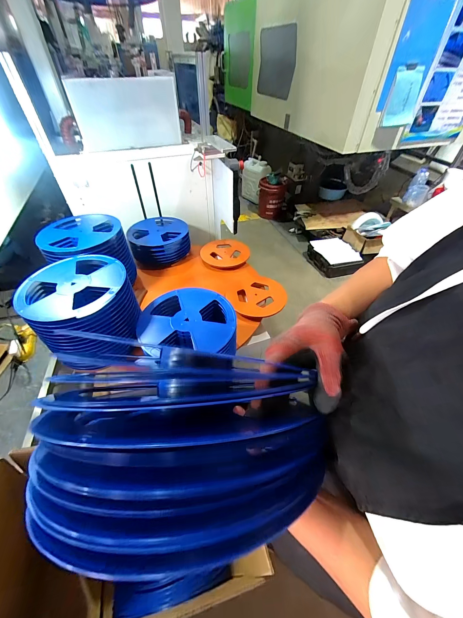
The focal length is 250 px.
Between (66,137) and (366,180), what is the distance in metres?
2.371

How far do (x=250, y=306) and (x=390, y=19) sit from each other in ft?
5.442

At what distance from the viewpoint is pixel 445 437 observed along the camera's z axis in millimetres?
173

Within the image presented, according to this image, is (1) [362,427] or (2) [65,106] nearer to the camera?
(1) [362,427]

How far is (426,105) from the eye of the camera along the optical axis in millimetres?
1687

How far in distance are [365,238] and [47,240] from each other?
2219 mm

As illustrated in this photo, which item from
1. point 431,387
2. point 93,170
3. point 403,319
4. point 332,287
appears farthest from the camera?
point 332,287

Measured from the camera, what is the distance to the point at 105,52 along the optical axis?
158.4 centimetres

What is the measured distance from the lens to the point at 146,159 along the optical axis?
4.297 feet

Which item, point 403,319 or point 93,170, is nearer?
point 403,319

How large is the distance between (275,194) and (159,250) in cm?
188.0

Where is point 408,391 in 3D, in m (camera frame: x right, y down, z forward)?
(0.151, 0.070, 0.212)

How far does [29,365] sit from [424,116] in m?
2.780

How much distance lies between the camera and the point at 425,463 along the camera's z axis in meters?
0.177

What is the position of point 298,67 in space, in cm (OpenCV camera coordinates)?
(49.8, -180.5, 186.0)

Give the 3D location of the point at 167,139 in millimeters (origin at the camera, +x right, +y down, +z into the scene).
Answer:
(-380, -1009, 1487)

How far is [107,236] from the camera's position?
1043 millimetres

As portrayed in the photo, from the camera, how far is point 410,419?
202 mm

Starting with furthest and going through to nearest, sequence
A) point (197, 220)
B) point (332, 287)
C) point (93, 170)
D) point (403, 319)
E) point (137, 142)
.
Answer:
point (332, 287)
point (197, 220)
point (137, 142)
point (93, 170)
point (403, 319)

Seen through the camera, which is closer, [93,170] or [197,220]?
[93,170]

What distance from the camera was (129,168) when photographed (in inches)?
51.27

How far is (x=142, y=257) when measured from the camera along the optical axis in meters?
1.287

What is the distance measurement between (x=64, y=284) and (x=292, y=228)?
2.334 meters
